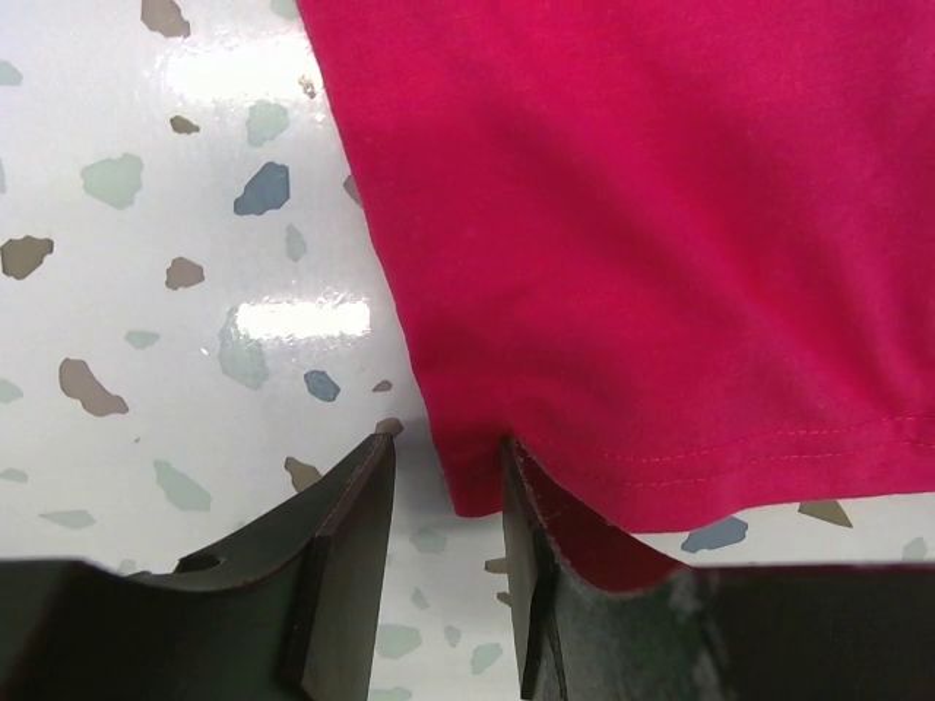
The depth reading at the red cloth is 12.9 cm.
